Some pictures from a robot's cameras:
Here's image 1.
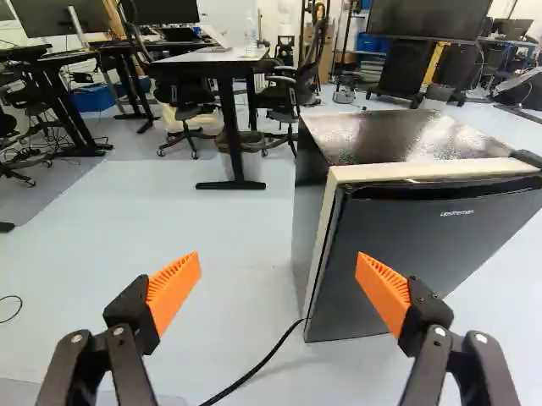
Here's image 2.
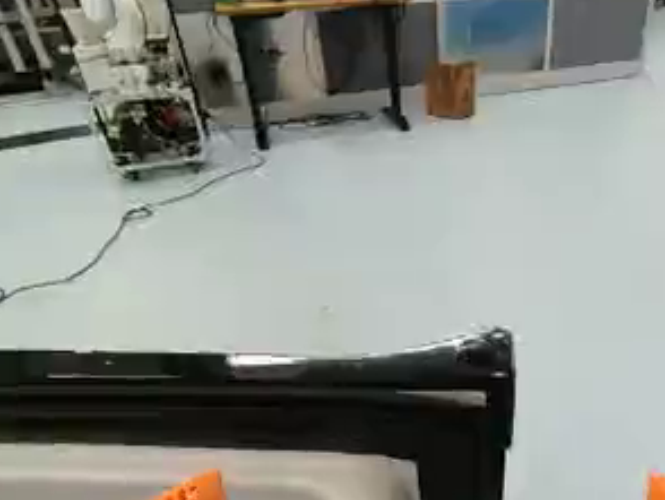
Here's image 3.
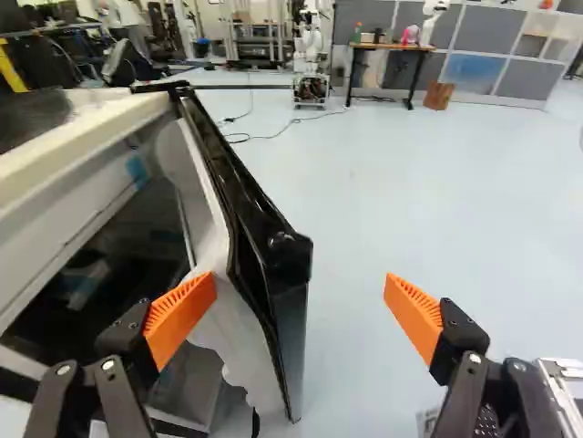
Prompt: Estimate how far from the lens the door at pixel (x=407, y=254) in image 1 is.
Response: It's about 47 cm away.

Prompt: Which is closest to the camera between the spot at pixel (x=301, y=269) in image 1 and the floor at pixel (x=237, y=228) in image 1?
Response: It looks like the spot at pixel (x=301, y=269) in image 1 is nearer.

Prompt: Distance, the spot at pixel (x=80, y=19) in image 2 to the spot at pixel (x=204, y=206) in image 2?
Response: That's roughly 103 cm.

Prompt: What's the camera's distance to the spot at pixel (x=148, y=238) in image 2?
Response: About 251 cm.

